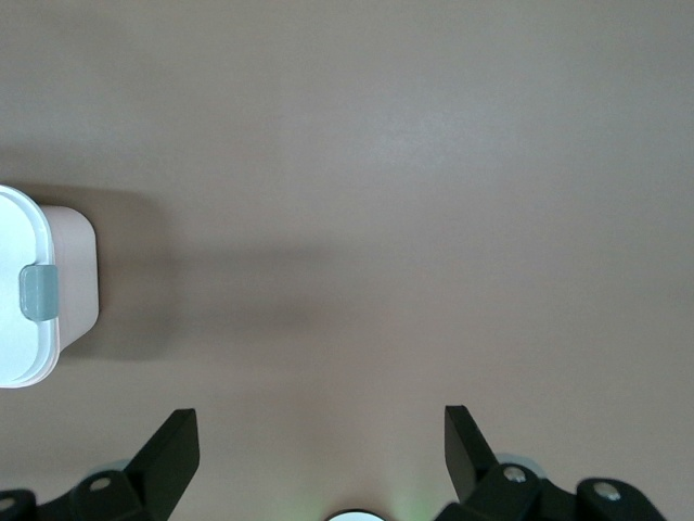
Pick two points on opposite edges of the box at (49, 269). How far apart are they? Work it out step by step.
True size ≈ 20.9 cm
Endpoints: (49, 206), (49, 373)
Size in the image = 373 − 206 = 167 px
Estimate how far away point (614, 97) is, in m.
0.58
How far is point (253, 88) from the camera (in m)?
0.58
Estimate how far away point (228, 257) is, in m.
0.63
